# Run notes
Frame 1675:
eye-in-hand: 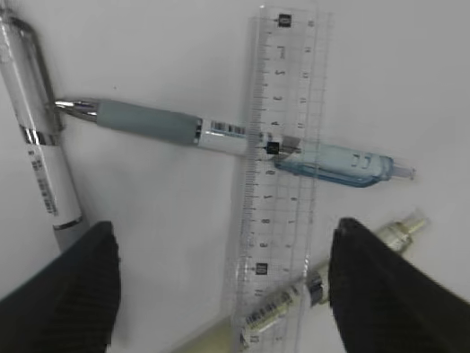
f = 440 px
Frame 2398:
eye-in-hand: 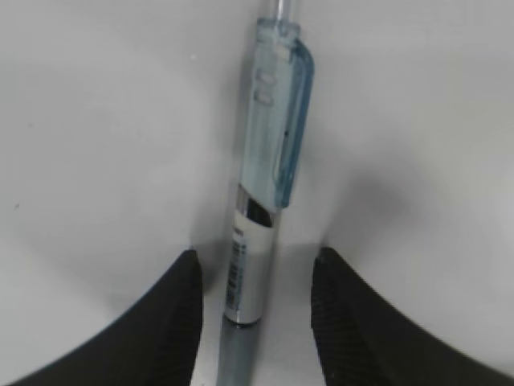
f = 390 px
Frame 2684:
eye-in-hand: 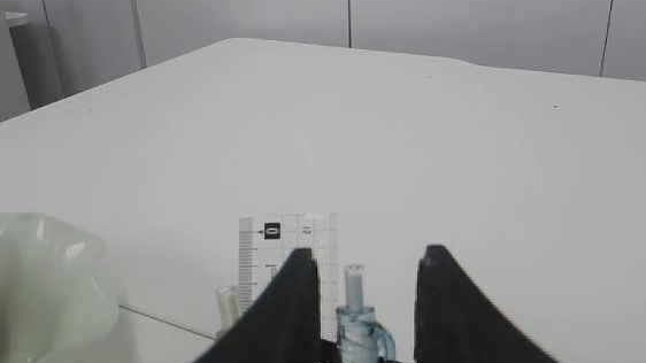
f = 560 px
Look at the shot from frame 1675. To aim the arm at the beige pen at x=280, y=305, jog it 1.0 inches right and 2.7 inches down.
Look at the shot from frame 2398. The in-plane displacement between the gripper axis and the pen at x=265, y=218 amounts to 0.1 inches right and 0.7 inches up.
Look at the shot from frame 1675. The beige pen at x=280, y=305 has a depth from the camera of 7.4 inches.
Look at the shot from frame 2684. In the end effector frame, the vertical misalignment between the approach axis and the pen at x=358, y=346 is 0.5 inches down.
